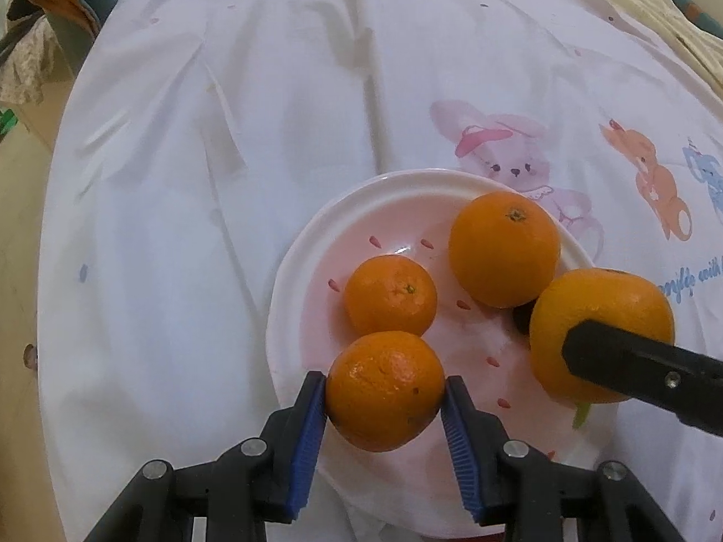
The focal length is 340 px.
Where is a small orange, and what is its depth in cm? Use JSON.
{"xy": [385, 388], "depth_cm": 10.3}
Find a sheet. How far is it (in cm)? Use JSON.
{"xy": [249, 80], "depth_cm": 21.3}
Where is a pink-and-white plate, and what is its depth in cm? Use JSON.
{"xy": [403, 213], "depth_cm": 19.2}
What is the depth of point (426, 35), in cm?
26.8
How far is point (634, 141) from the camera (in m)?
0.26
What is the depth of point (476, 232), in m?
0.16
